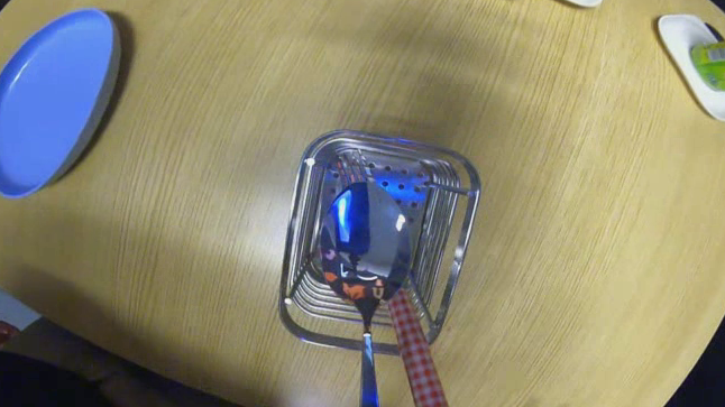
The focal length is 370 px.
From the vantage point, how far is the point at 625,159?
23.9 centimetres

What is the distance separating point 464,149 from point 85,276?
12.67 inches

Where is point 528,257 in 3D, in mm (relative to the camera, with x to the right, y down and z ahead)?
(118, 39, 243)

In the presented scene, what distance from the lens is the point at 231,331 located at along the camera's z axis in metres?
0.246

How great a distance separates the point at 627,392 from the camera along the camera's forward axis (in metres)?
0.249

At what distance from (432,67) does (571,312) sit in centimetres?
23.4

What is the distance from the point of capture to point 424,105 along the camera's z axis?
238mm

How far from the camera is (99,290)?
248mm

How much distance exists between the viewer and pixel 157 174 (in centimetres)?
24.2

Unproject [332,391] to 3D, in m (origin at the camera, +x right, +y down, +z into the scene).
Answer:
(-0.024, 0.164, 0.246)

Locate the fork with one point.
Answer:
(421, 375)

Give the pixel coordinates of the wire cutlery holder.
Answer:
(430, 190)

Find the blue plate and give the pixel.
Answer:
[48,102]

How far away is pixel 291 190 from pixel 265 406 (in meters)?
0.199

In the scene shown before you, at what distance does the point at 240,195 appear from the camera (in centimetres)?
24.1

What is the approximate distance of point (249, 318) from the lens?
24.5 centimetres

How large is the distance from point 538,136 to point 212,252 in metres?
0.247

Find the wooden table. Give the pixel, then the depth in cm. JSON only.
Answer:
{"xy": [227, 159], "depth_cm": 24.1}
